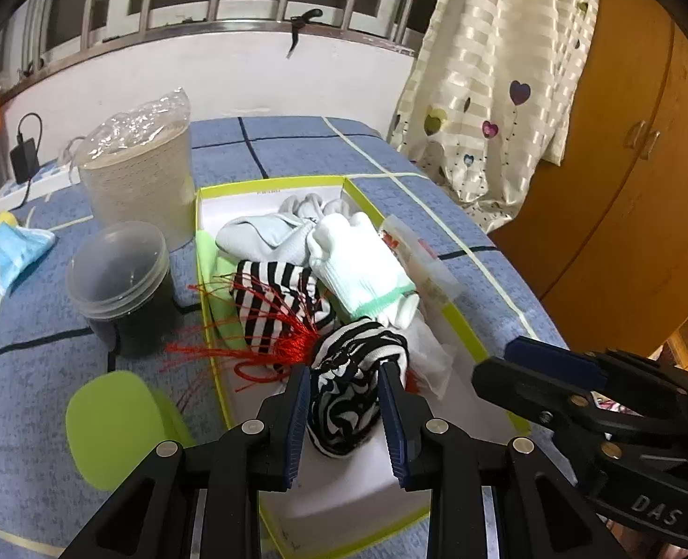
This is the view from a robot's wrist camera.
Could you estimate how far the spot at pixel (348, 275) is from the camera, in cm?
15.9
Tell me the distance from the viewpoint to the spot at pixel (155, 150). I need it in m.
0.143
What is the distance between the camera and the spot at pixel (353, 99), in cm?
59.0
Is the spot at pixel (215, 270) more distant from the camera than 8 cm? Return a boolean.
True
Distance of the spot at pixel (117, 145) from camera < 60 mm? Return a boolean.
False
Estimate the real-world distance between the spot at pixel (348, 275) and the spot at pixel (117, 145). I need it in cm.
17.6
